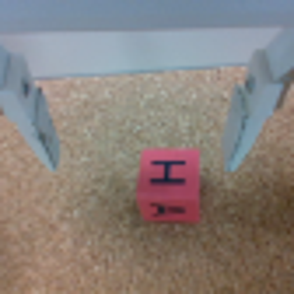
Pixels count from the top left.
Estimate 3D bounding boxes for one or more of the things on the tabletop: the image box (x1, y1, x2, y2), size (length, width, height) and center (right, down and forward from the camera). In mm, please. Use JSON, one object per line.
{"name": "pink letter cube", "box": [136, 150, 200, 224], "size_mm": [36, 33, 36], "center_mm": [15, 26, 229]}

